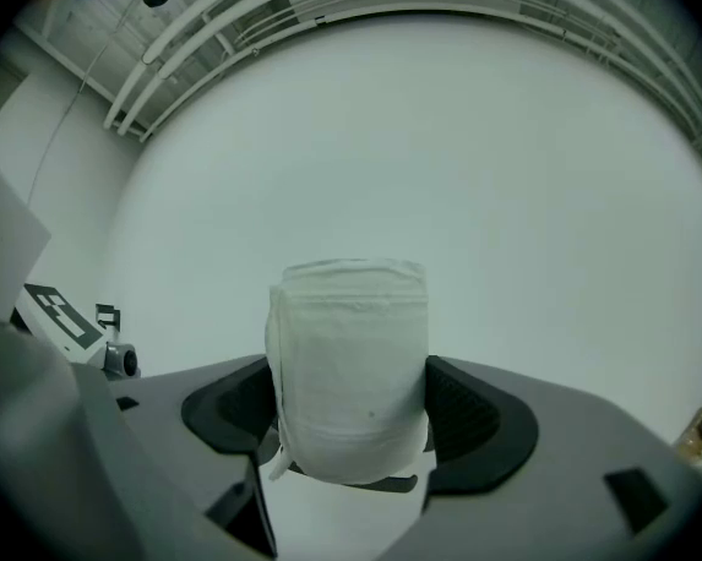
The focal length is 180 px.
Query: the spot at column 469, row 317 vs the spot at column 425, row 161, which is further away
Result: the spot at column 425, row 161
Query: the spot at column 314, row 232 vs the spot at column 243, row 145, which is further away
Result: the spot at column 243, row 145
Query: Please verify whether the lens is less than 0.4m from the spot at column 447, row 170. True or false?
Result: true
Query: Compute the depth of the spot at column 509, row 170 in camera coordinates. No need to be exact.
Result: 0.21m
Query: What's the depth to the spot at column 467, row 214? No need to be exact.
Result: 0.22m
Query: If you measured straight from the spot at column 469, row 317 to the spot at column 447, row 170 with a ruler, what would you get? No need to be exact.
Result: 0.21m
Query: How far apart, point to point, are the spot at column 425, row 161 and the spot at column 243, row 145? No need to be exact.
Result: 0.45m
